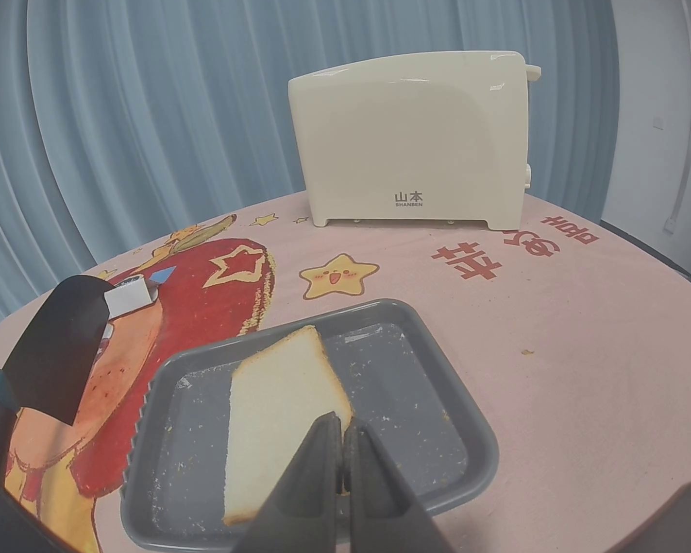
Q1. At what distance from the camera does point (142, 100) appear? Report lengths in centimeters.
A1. 57.2

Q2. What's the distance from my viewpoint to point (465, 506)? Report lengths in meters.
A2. 0.065

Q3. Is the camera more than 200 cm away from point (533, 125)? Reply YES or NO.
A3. NO

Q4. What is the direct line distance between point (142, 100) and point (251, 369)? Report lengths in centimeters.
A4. 97.6

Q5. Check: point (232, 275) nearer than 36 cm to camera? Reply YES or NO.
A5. YES

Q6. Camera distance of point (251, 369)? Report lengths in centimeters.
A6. 11.3

